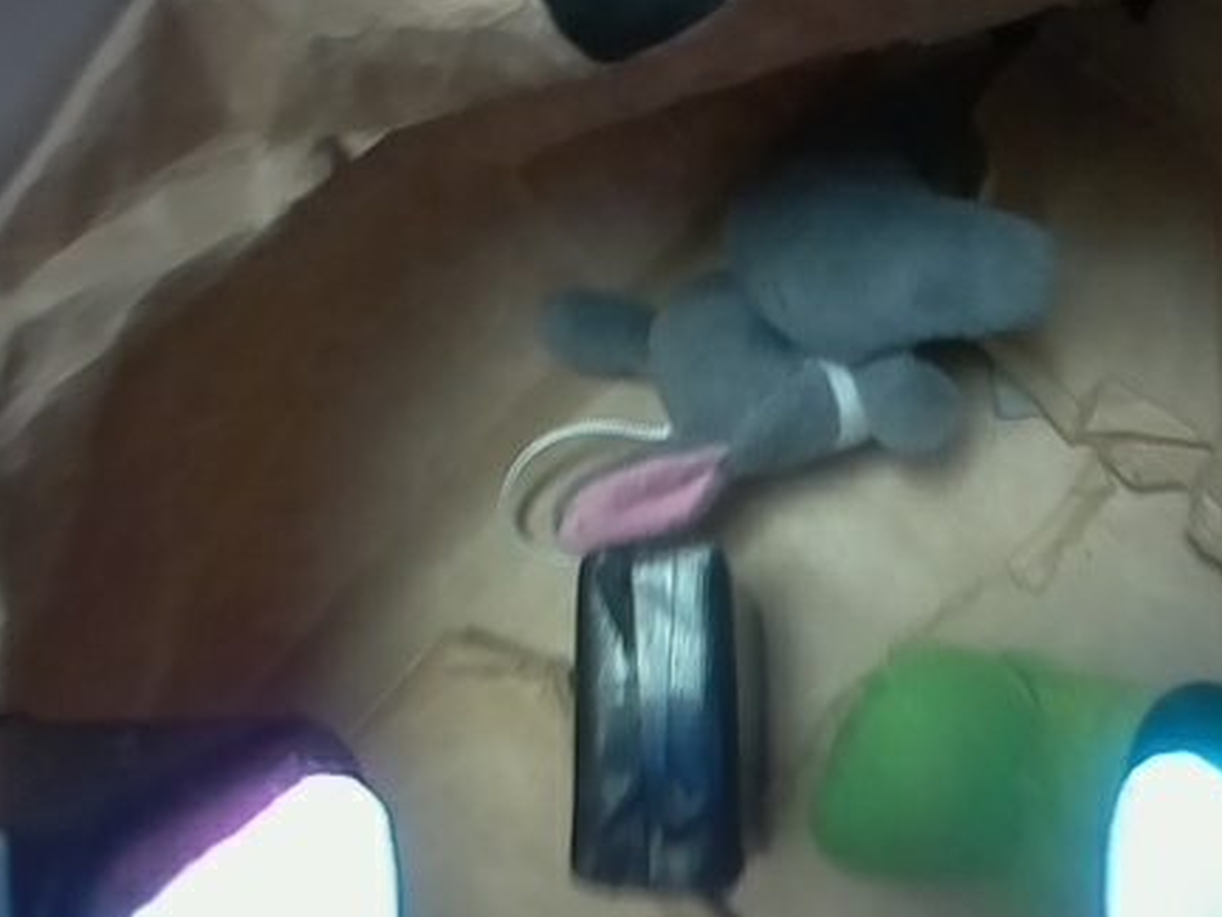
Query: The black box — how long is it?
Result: close to 47 mm
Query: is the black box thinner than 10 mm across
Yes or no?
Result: No
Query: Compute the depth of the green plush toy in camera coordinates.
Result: It's about 131 mm away.
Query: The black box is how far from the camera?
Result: I'd estimate 127 mm.
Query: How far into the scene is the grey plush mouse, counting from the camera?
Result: Approximately 137 mm.
